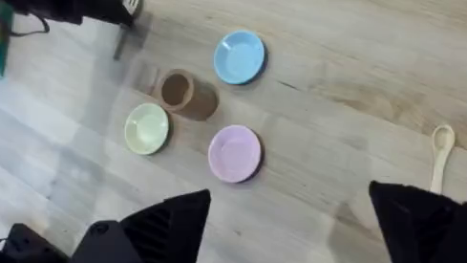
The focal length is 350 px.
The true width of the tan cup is 0.054 m.
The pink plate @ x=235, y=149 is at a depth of 0.481 m.
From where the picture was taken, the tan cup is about 0.489 m away.
